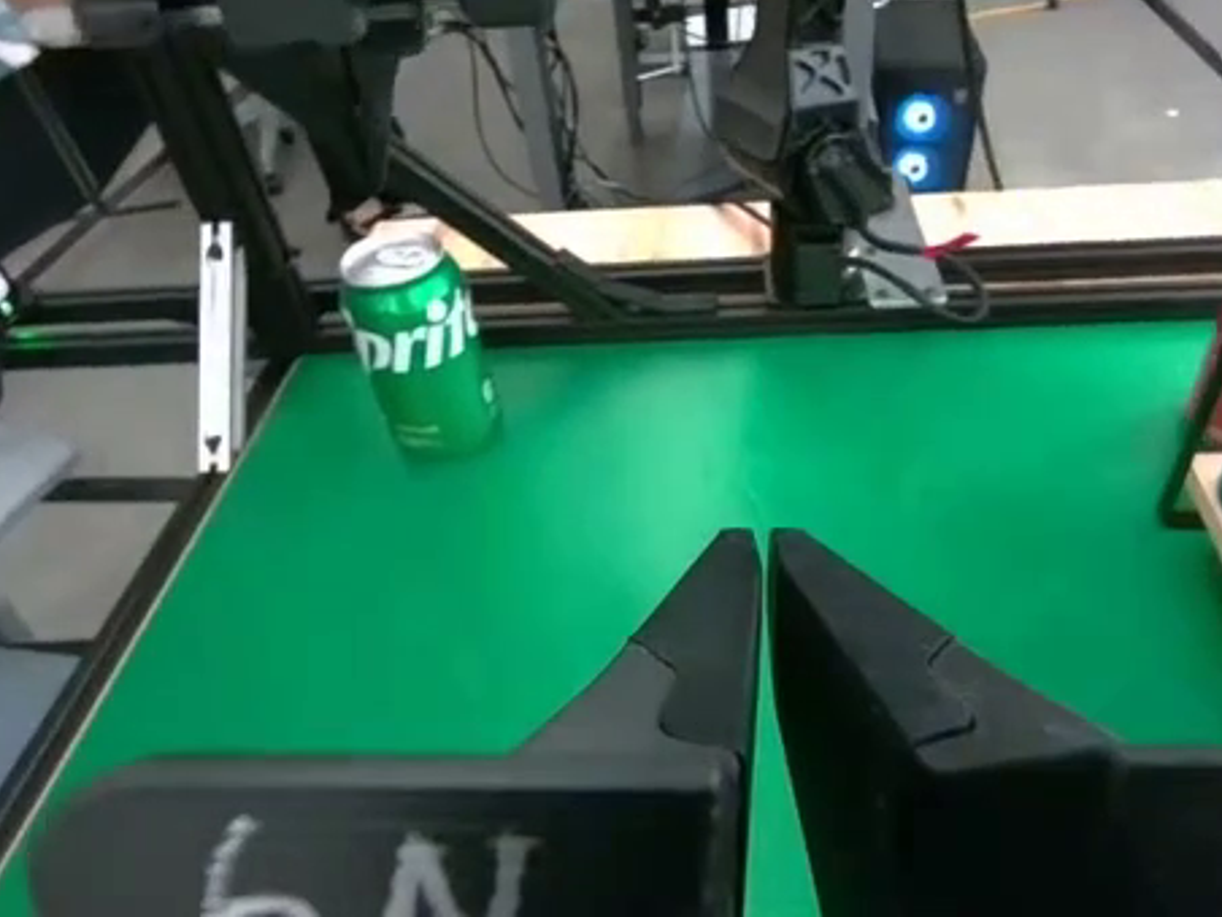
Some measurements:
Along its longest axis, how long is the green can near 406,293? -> The estimate for the length of the green can near 406,293 is 0.125 m.
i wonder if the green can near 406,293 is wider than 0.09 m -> No
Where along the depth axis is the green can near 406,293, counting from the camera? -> The estimated depth of the green can near 406,293 from the camera is 0.439 m.
